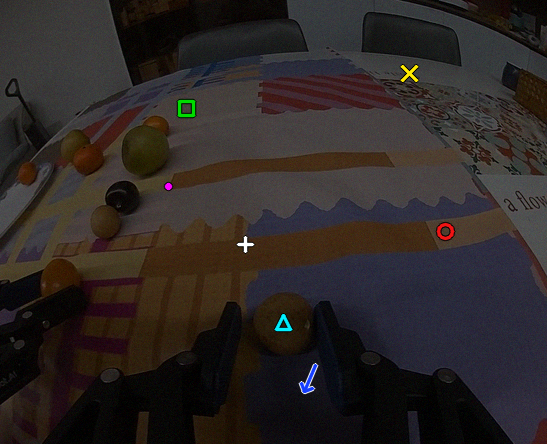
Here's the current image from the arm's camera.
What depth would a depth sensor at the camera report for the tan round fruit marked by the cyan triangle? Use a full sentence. The scene depth at the tan round fruit marked by the cyan triangle is 102 millimetres.
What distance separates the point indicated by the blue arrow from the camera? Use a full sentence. In this image, the depth of the point indicated by the blue arrow is roughly 99 millimetres.
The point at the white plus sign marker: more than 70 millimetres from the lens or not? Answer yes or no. yes
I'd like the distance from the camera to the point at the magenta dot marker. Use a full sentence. The distance between the camera and the point at the magenta dot marker comes out to 216 millimetres.
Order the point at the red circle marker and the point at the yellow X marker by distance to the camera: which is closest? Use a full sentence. Looking at the point at the red circle marker and the point at the yellow X marker, what sits nearer the lens is the point at the red circle marker.
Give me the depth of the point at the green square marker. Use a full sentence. The distance from the camera to the point at the green square marker is 356 millimetres.
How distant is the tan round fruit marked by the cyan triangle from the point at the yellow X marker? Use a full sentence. The direct distance between the point at the yellow X marker and the tan round fruit marked by the cyan triangle works out to 557 millimetres.
